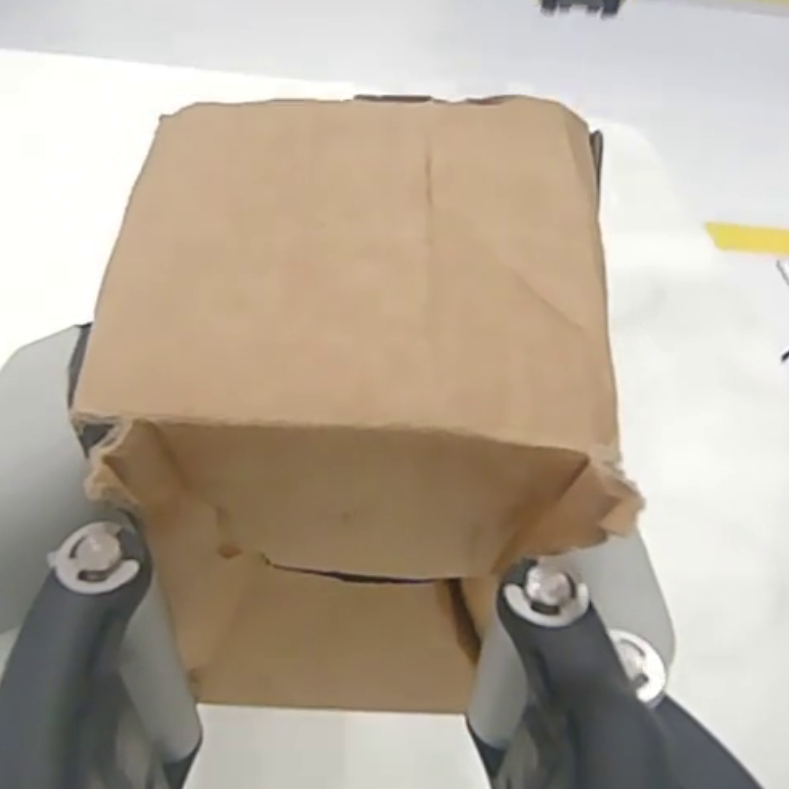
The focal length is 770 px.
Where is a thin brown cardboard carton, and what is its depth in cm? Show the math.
Pixel: (347, 375)
Edges: (74, 416), (614, 397)
Apparent size = √((614 − 74)² + (416 − 397)²) = 540 px
Actual size ≈ 6.9 cm
Depth = focal length × actual size ÷ apparent size = 770 × 6.9 ÷ 540 = 9.8 cm
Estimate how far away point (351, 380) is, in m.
0.098
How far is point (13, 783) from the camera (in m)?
0.070
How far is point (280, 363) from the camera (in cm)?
10.1
